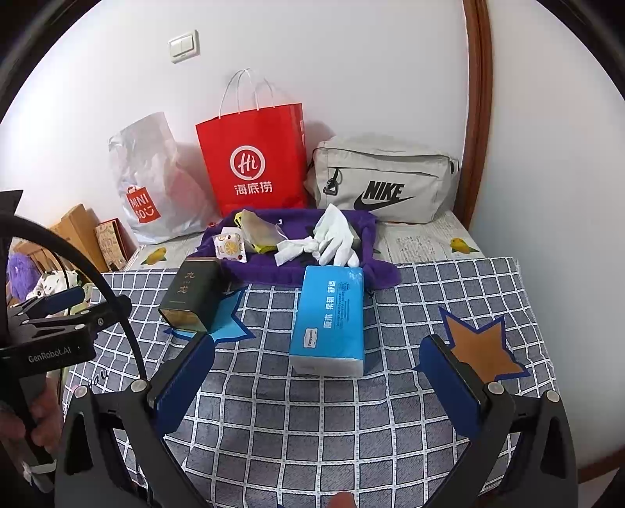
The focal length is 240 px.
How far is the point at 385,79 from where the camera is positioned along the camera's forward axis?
47.2 centimetres

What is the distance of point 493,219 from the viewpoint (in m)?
0.56

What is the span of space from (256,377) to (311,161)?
0.53m

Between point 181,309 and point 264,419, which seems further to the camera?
point 181,309

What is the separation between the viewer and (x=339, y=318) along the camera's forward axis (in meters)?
0.29

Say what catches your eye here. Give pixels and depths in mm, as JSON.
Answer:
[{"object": "purple towel", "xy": [274, 274], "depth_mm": 407}, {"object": "tissue pack", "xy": [330, 319], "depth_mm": 295}]

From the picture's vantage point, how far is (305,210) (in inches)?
21.74

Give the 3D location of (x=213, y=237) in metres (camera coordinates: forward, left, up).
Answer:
(0.452, 0.210, 0.057)

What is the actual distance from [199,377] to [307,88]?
650mm

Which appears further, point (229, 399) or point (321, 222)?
point (321, 222)

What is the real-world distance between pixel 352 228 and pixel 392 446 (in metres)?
0.41

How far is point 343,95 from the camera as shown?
509 mm

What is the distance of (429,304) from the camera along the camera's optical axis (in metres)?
0.37

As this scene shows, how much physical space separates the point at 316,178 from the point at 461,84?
0.53 meters

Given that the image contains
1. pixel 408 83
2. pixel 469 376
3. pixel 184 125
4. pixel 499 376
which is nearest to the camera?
pixel 469 376

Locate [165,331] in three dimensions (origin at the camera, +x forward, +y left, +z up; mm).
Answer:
(353, 268, -115)

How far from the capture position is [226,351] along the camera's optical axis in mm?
330

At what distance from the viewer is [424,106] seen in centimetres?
51.2
